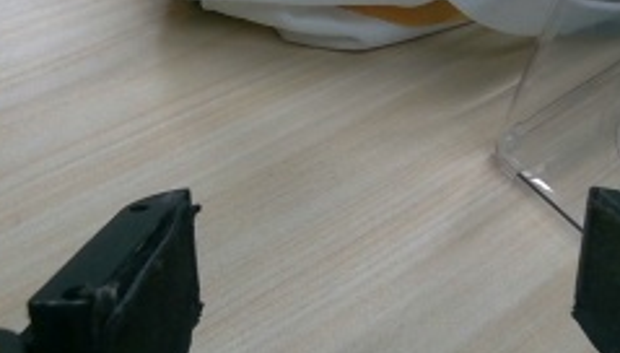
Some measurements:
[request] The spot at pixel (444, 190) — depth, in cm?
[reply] About 17.8 cm from the camera.
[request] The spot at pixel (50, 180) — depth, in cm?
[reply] About 17.9 cm from the camera.
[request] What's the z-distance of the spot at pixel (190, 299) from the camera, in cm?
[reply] Close to 9.6 cm.
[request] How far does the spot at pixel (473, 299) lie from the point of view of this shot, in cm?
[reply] Maybe 15.5 cm.
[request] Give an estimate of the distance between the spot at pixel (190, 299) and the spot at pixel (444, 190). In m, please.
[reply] They're about 0.105 m apart.
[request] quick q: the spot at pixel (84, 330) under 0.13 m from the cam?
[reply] yes
